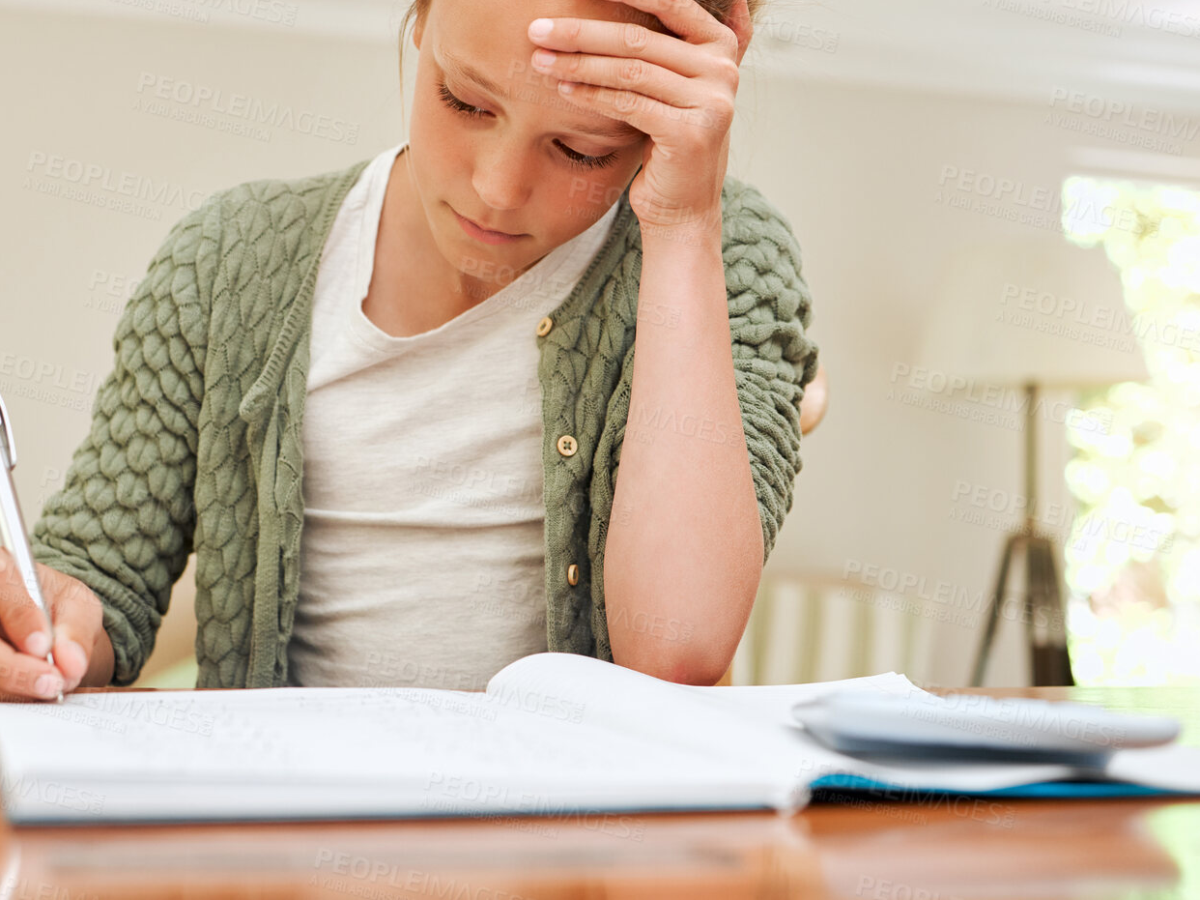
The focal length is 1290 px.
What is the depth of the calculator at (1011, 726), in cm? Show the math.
Edge pixels: (794, 719), (1176, 738)
Physical size ~ 14.1 cm
Size in pixels = sqrt((1176 - 794)**2 + (738 - 719)**2) = 382 px
Distance = focal length * physical size / size in pixels = 1290 * 14.1 / 382 = 47.6 cm
